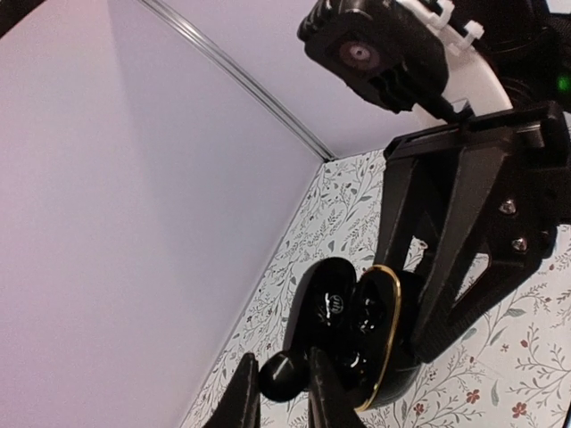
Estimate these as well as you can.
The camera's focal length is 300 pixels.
Which is more close to camera, point column 433, row 67 or point column 182, row 256? Answer in a sentence. Answer: It's point column 433, row 67.
Which one is more distant from the lens: point column 161, row 275 or point column 344, row 143? Answer in a sentence. Answer: It's point column 344, row 143.
how far away is point column 405, row 47 from the camera in this shot
Round it. Tell me briefly. Answer: 3 inches from the camera.
